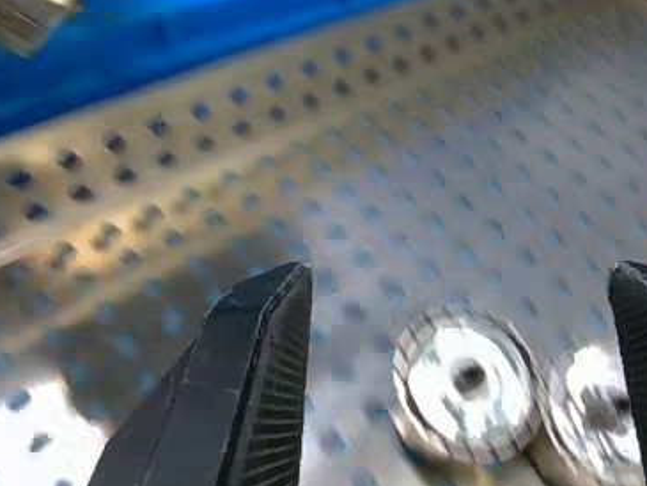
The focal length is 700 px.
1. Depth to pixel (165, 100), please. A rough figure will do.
approximately 0.23 meters
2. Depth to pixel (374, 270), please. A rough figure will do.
approximately 0.23 meters
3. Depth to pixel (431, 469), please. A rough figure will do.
approximately 0.18 meters
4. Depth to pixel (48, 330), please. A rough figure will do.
approximately 0.21 meters
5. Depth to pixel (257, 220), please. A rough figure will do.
approximately 0.24 meters
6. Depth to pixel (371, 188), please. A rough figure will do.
approximately 0.25 meters
